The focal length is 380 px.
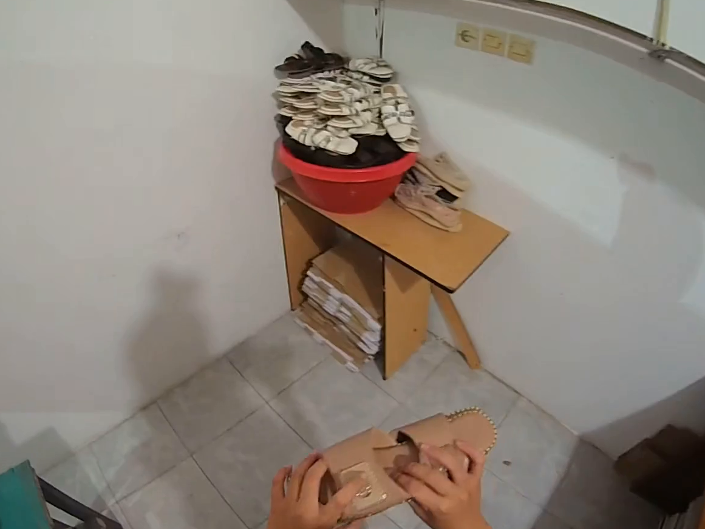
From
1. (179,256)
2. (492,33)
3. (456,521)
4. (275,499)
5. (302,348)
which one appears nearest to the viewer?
(456,521)

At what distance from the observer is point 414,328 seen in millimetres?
1523

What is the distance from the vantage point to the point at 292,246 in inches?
63.25

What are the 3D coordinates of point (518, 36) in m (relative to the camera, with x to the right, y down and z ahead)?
(0.480, -0.624, 0.826)

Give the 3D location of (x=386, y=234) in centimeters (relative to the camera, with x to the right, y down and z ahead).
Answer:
(10.8, -9.3, 117.0)

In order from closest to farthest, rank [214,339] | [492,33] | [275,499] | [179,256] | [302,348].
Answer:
[275,499] → [492,33] → [179,256] → [214,339] → [302,348]

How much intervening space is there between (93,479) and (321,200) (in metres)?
1.43

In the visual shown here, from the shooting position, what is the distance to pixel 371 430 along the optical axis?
38.2cm

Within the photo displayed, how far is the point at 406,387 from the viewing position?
59.92 inches

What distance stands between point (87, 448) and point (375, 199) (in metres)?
1.57

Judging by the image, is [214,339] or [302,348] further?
[302,348]

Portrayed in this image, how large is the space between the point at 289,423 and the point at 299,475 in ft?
3.76

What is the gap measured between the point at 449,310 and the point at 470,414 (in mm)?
1188

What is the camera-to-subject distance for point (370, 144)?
1085 millimetres

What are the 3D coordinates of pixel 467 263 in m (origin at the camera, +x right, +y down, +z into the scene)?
(0.344, -0.001, 1.078)

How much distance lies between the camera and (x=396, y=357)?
4.999 ft

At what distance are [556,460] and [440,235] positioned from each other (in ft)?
3.55

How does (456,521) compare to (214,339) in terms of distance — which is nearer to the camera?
(456,521)

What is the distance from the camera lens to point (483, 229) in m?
1.17

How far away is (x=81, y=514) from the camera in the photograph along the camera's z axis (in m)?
0.78

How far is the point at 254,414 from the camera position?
4.687 feet

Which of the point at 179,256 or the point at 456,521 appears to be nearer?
the point at 456,521

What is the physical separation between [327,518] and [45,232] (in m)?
1.46
